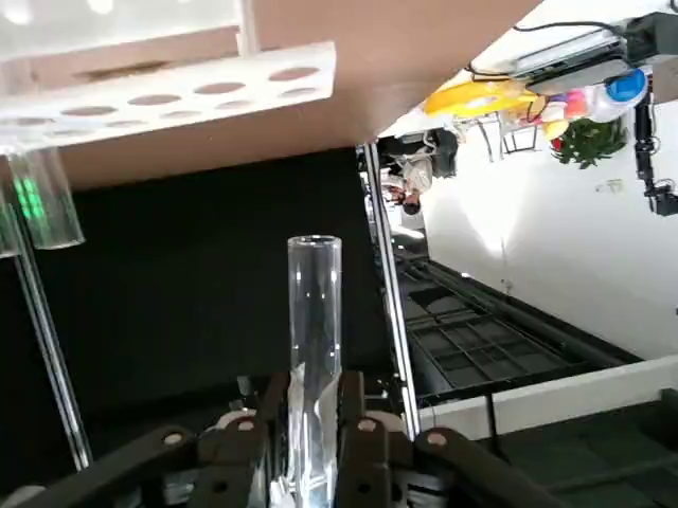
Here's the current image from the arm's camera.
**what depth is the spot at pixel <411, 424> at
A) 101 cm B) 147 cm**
B)

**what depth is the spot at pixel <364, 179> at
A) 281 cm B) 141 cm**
B)

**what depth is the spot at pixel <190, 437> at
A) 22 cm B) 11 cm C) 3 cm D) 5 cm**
B)

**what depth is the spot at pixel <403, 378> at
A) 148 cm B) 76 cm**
A)

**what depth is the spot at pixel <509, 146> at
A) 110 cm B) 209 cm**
A)

